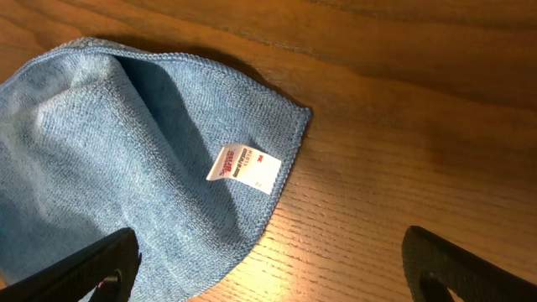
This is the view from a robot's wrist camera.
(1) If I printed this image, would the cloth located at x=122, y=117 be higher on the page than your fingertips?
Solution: Yes.
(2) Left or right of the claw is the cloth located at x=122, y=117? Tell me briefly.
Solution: Looks like left.
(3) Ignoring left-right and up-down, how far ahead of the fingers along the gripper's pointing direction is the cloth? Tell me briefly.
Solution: Estimated 0.065 meters.
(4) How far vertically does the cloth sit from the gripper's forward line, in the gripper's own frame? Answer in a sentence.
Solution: The cloth is 0.027 meters up.
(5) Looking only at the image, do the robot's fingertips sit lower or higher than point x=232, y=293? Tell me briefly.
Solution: The robot's fingertips are higher in the image.
